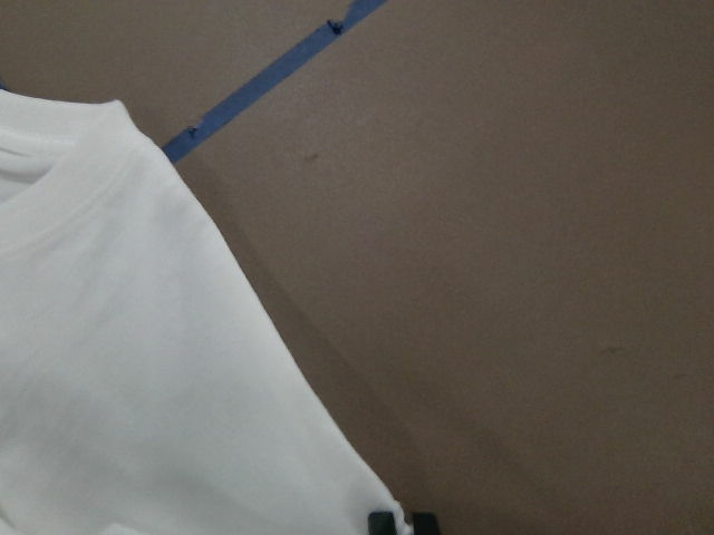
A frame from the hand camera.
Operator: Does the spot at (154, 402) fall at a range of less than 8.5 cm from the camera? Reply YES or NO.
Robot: NO
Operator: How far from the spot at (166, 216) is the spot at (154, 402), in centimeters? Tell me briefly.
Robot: distance from the spot at (154, 402) to the spot at (166, 216) is roughly 6.7 cm
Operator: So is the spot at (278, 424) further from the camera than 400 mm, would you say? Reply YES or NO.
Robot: NO
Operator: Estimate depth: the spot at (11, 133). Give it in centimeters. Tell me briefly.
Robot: In this image, the depth of the spot at (11, 133) is roughly 22.1 cm.
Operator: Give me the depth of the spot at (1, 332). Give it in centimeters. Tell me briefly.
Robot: The distance between the lens and the spot at (1, 332) is 18.6 cm.
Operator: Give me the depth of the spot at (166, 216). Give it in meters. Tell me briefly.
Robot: The distance between the lens and the spot at (166, 216) is 0.193 m.
